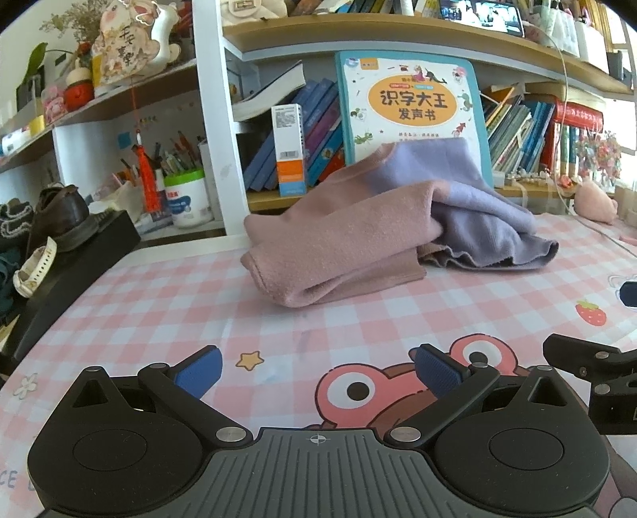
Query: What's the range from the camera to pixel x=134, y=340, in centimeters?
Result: 23.0 cm
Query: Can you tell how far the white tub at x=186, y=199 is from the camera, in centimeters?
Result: 47.7 cm
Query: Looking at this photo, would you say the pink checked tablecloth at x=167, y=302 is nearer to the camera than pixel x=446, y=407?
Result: No
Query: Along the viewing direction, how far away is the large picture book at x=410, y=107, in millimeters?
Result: 391 mm
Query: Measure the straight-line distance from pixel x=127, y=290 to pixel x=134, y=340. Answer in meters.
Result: 0.120 m
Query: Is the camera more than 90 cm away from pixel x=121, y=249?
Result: No
